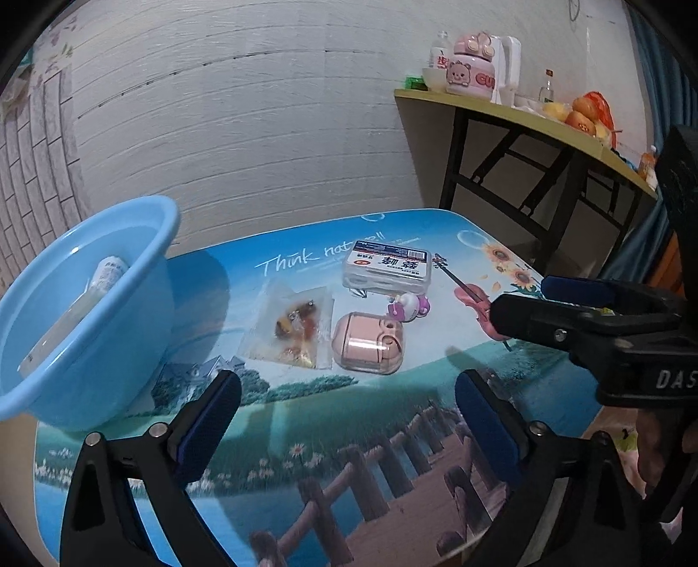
Input: how far away is the little pink toy located at column 408, row 305 from the camera in this shot
A rough figure will do.
Output: 20 centimetres or so.
Input: Edge to edge, how wide is the pink case located at column 367, row 343? A rough figure will do.
Output: 5 centimetres, roughly.
Input: Estimate the distance from the camera to the pink case located at column 367, row 343. A rough figure will do.
Output: Maybe 17 centimetres.
